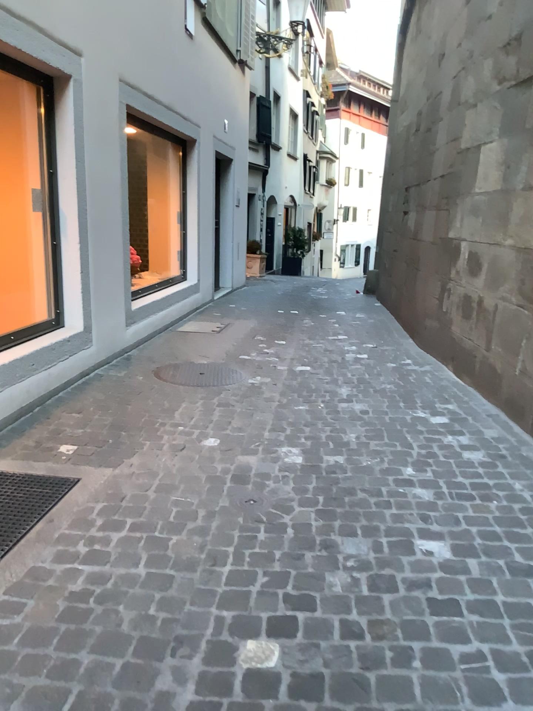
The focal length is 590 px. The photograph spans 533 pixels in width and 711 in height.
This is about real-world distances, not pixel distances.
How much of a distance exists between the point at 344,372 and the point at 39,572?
299 cm

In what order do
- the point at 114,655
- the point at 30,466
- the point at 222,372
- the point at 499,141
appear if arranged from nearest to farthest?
1. the point at 114,655
2. the point at 30,466
3. the point at 499,141
4. the point at 222,372

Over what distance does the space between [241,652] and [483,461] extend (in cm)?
172

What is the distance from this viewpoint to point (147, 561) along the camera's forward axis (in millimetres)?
2098

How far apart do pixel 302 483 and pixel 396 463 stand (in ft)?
1.69

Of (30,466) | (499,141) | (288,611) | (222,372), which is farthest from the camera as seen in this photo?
(222,372)

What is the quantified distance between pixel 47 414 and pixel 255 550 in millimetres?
1940

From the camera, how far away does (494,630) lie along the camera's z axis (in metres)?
1.76

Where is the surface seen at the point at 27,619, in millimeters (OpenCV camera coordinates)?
(-722, 825, 1792)

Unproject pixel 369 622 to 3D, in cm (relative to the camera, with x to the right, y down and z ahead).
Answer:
(32, 83, 179)

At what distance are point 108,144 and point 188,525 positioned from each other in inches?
130

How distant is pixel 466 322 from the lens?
173 inches

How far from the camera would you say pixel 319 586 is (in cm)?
197

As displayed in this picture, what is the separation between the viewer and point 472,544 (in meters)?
2.21

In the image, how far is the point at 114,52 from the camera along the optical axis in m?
4.50

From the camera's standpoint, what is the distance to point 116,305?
4859mm

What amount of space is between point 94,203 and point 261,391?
191 cm

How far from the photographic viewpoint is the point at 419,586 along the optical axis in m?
1.96

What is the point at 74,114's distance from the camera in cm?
402

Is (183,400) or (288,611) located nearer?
(288,611)

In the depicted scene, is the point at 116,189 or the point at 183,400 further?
the point at 116,189

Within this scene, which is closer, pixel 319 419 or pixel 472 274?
pixel 319 419

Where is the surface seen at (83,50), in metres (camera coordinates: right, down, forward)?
(-1.25, -2.05, 4.07)
